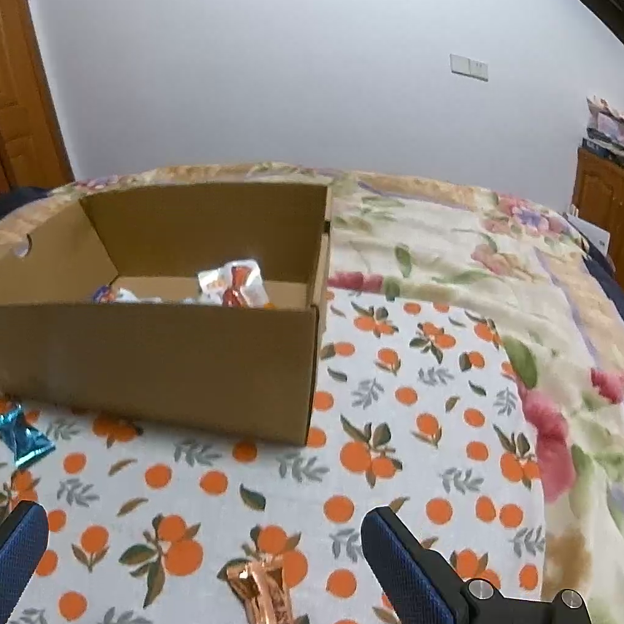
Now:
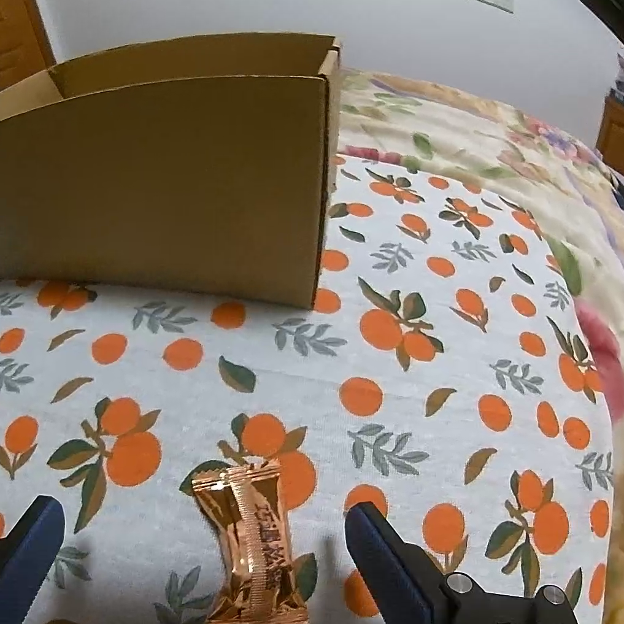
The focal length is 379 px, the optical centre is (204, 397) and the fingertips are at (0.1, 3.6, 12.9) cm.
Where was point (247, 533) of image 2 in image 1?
[264, 602]
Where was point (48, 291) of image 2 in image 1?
[101, 423]
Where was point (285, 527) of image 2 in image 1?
[287, 599]
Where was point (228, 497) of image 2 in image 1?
[250, 581]
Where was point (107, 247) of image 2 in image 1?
[153, 398]
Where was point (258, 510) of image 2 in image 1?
[270, 588]
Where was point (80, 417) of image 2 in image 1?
[141, 528]
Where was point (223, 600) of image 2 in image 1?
out of view
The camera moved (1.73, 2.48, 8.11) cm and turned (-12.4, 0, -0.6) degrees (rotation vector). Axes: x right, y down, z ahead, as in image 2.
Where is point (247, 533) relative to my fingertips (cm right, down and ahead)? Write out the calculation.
Match in image 1: (264, 602)
Lens distortion: too large to triangulate
Depth: about 13.0 cm
Right of the camera: about 1.6 cm
Down from the camera: about 4.9 cm
Offset = (right, down, depth) - fingertips = (1.6, 4.9, 13.0) - (0.1, 3.6, 12.9) = (1.5, 1.3, 0.1) cm
Would closing now pinch that exact spot? maybe
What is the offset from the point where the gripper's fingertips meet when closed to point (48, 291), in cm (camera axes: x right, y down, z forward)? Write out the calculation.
Match in image 1: (101, 423)
Lens distortion: too large to triangulate
Depth: about 23.6 cm
Right of the camera: about -10.6 cm
Down from the camera: about -7.2 cm
Offset = (right, down, depth) - fingertips = (-10.6, -7.2, 23.6) - (0.1, 3.6, 12.9) = (-10.7, -10.8, 10.7) cm
Would closing now pinch that exact spot? no
